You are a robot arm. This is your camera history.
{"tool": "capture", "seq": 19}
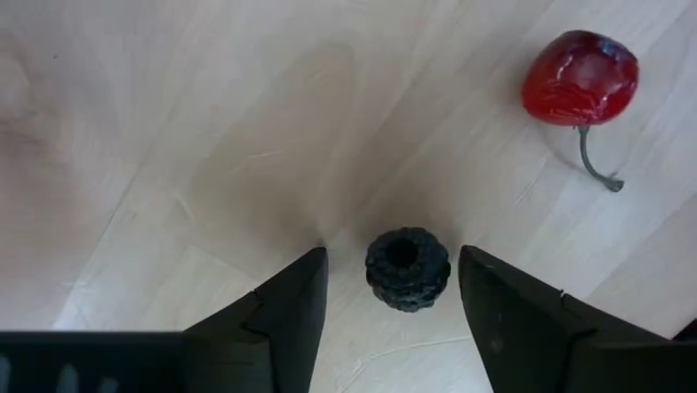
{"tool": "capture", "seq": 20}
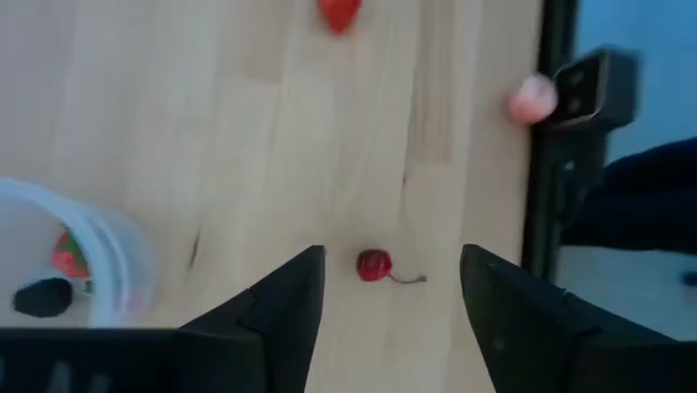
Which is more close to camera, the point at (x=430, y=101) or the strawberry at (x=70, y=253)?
the strawberry at (x=70, y=253)

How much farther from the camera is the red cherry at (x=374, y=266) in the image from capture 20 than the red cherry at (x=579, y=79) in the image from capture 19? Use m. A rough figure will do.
0.15 metres

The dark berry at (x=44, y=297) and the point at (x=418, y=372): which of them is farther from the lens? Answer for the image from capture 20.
the point at (x=418, y=372)

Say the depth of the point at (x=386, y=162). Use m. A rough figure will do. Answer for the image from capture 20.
roughly 0.26 metres

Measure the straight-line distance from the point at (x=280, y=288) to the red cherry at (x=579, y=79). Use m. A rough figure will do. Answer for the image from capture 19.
roughly 0.08 metres

